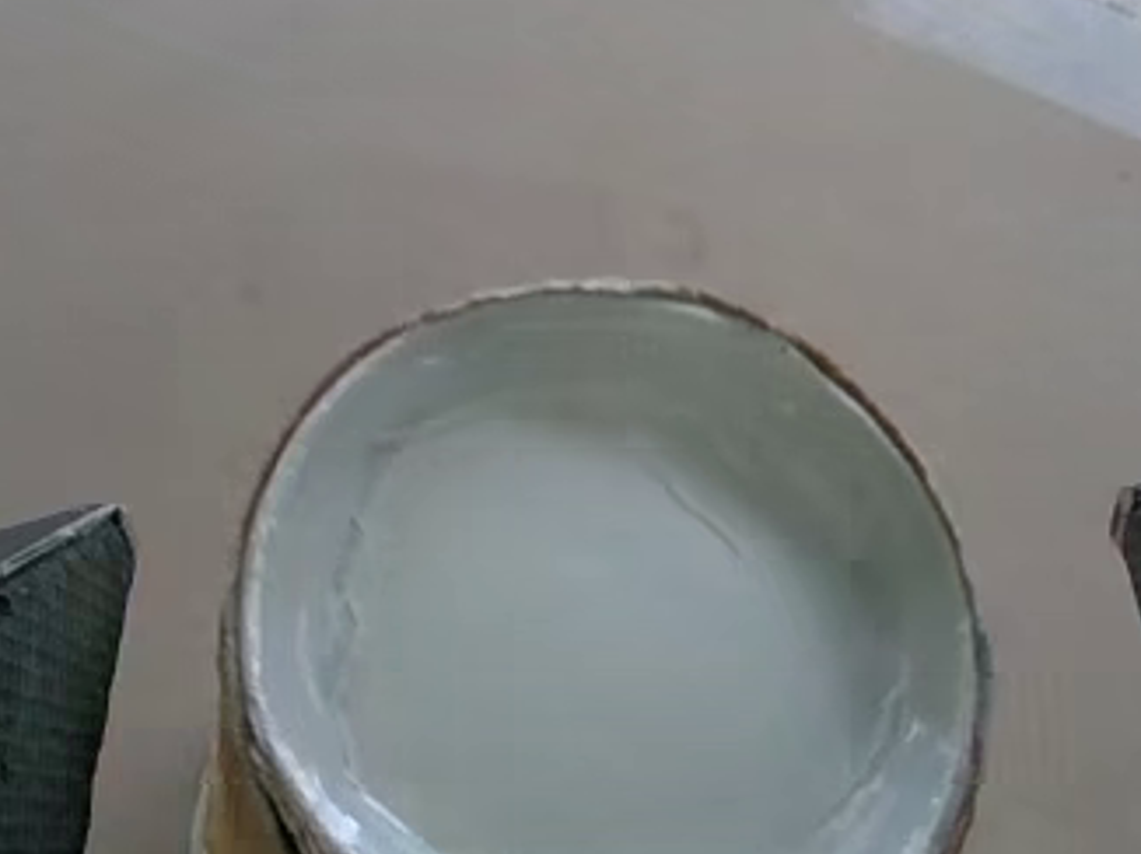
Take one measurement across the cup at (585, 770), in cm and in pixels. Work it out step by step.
Physical span ≈ 4.8 cm
Endpoints: (222, 712), (965, 831)
Span in pixels = √((965 - 222)² + (831 - 712)²) = 752 px
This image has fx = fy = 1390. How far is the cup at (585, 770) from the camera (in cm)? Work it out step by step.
Distance from the camera = focal length × physical span / span in pixels = 1390 × 4.8 / 752 = 8.9 cm
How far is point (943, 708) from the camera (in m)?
0.093
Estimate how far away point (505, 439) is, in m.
0.103
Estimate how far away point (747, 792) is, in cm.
9.0
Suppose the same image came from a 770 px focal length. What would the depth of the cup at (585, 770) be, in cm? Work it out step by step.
Distance from the camera = focal length × physical span / span in pixels = 770 × 4.8 / 752 = 4.9 cm
